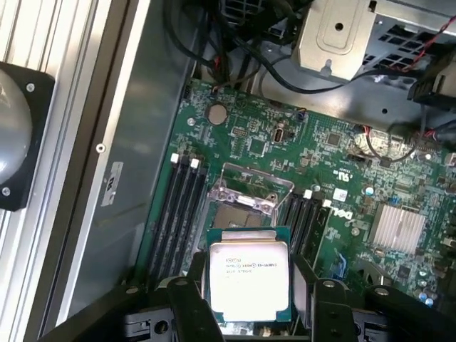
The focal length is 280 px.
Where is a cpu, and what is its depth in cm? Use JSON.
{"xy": [248, 280], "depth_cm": 13.4}
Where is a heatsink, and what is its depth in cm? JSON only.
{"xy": [397, 226], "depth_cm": 28.0}
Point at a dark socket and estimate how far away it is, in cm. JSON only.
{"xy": [246, 208], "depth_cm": 29.0}
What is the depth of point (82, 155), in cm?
14.2
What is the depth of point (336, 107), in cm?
30.0
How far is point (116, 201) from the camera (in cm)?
20.0
